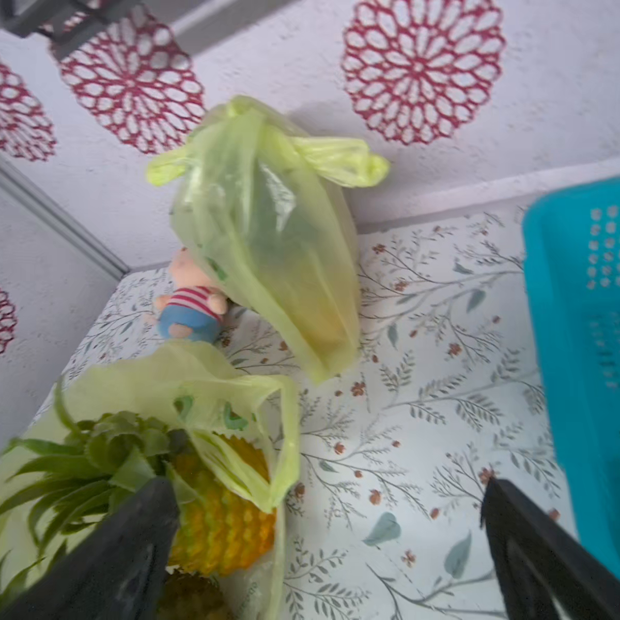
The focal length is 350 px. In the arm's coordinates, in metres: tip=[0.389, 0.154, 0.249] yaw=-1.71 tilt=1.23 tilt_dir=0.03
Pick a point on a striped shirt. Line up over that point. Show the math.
Striped shirt: pixel (190, 295)
Spot straight below the gripper: (470, 588)
Error right in the image ≈ -0.288 m
Error up in the image ≈ 0.306 m
Image right, in the arm's axes = (cos(yaw), sin(yaw)) = (cos(-1.71), sin(-1.71)) = (-0.139, -0.990)
Image up, in the arm's axes = (-sin(yaw), cos(yaw)) = (0.990, -0.139)
Move = error right × image right + error up × image up = -0.288 × (-0.139, -0.990) + 0.306 × (0.990, -0.139) = (0.343, 0.243) m
Goal = tip + move = (0.389, 0.154) + (0.343, 0.243) = (0.732, 0.397) m
Distance to move = √(0.343² + 0.243²) = 0.420 m
Lined up to begin with (within 0.02 m)? 0.420 ≥ 0.02, so no
